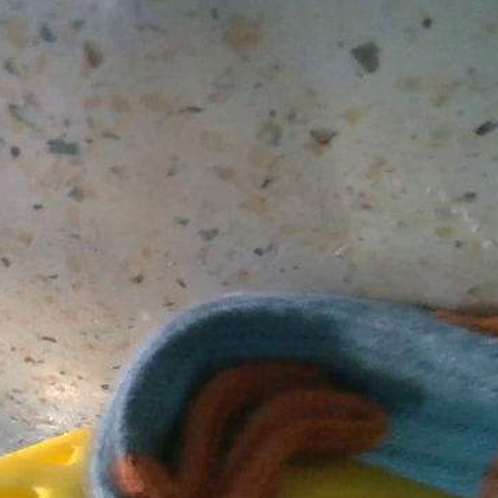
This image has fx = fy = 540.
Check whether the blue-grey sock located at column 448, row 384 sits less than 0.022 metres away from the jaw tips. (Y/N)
N.
